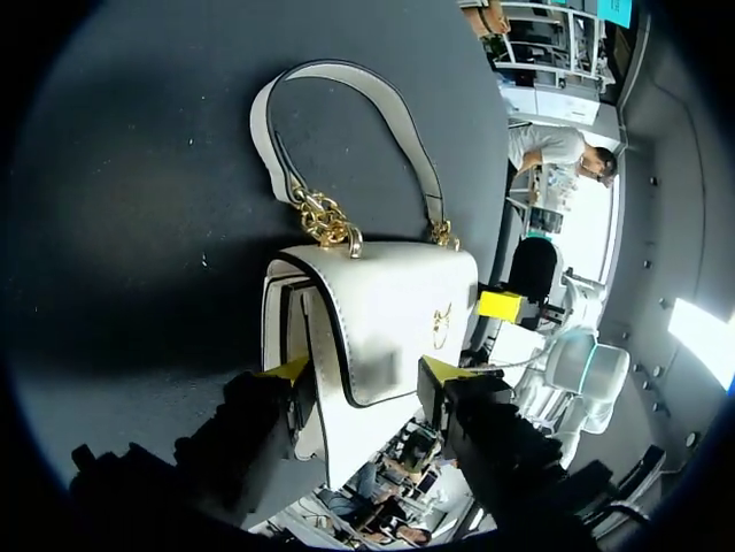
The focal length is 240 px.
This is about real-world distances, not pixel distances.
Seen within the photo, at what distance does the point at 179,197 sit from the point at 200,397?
0.095 m

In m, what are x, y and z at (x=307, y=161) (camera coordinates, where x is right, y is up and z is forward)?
(-0.030, 0.055, 0.109)

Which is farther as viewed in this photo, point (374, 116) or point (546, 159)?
point (546, 159)

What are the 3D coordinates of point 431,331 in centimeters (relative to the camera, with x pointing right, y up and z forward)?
(4.1, -3.7, 14.8)

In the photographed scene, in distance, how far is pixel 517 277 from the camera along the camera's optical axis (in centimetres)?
27.6

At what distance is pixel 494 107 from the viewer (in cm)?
37.7

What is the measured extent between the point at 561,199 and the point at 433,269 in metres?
4.848

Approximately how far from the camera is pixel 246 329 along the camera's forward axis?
4.20 inches

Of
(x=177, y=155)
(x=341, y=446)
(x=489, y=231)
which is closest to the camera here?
(x=177, y=155)

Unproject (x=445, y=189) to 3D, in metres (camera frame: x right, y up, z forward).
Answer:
(0.084, 0.091, 0.243)

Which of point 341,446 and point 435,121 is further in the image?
point 435,121

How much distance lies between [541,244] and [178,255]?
346 millimetres

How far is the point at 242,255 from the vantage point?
0.097m

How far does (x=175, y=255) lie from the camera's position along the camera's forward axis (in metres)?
0.072

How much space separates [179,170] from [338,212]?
0.073 metres

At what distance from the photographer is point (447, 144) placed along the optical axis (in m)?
0.225

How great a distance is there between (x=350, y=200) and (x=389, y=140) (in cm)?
5.7

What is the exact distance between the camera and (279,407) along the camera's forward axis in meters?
0.066

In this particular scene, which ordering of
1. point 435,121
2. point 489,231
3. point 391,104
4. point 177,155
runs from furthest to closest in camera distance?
1. point 489,231
2. point 435,121
3. point 391,104
4. point 177,155

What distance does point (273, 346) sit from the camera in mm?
107

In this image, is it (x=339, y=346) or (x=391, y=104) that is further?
(x=391, y=104)

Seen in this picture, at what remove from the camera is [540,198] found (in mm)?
3463

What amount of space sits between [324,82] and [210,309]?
0.414ft
